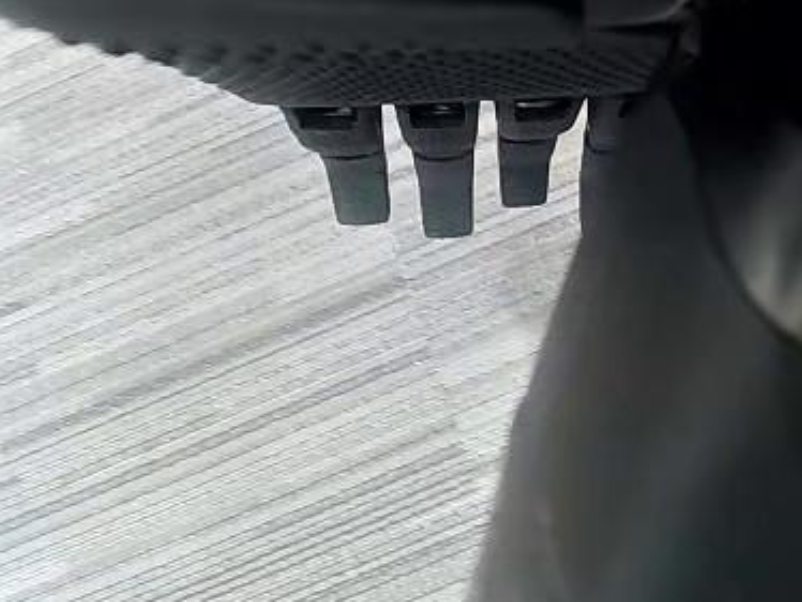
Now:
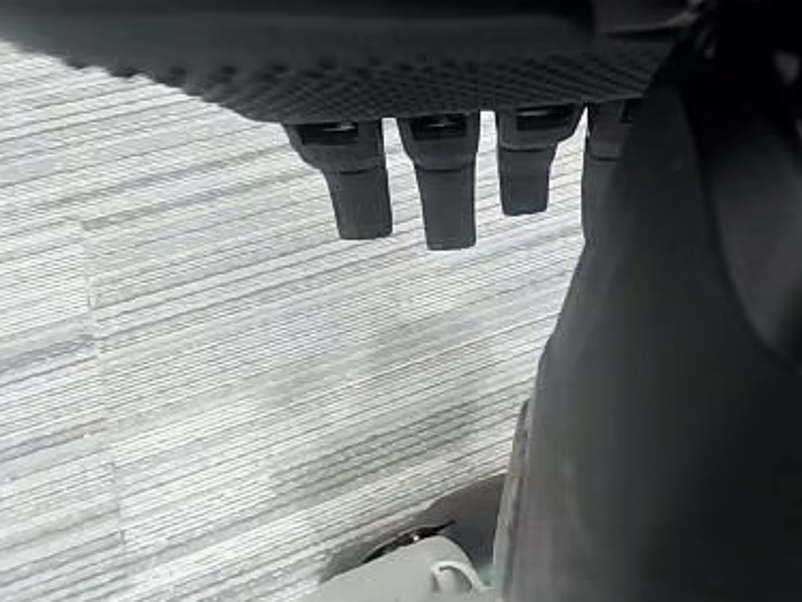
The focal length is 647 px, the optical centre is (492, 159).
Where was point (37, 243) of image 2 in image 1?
hidden
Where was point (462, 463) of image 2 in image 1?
hidden
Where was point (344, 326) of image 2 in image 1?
hidden
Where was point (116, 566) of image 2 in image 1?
[464, 475]
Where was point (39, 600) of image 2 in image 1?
[407, 502]
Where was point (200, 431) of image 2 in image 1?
[514, 358]
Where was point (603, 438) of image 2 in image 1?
on the gripper
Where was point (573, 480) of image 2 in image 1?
on the gripper
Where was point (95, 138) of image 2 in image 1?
hidden
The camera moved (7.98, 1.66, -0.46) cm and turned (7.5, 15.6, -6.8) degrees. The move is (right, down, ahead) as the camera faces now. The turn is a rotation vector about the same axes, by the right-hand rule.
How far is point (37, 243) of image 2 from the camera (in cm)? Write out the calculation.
Match in image 1: hidden, so can't triangulate
Depth ≈ 53.9 cm
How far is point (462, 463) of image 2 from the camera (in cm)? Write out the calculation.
Match in image 1: hidden, so can't triangulate
Depth ≈ 52.7 cm
